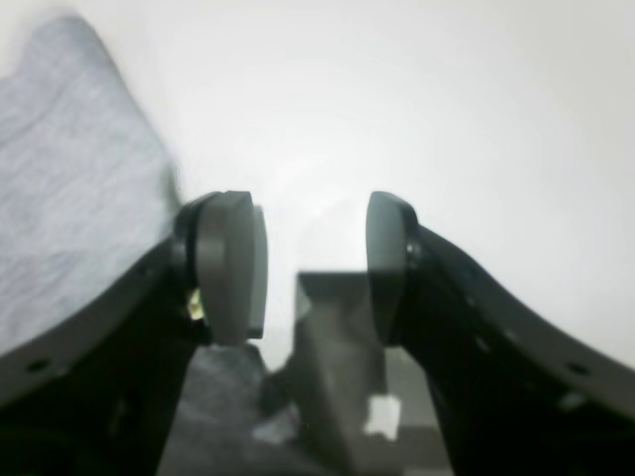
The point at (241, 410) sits 0.118 m from the camera.
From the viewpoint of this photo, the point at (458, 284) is 0.070 m away.
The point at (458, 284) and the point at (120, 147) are 0.118 m apart.
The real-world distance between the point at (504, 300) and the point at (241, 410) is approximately 0.090 m.
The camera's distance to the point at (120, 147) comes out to 0.127 m.
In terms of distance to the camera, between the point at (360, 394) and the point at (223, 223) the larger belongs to the point at (360, 394).
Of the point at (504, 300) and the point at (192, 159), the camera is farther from the point at (192, 159).
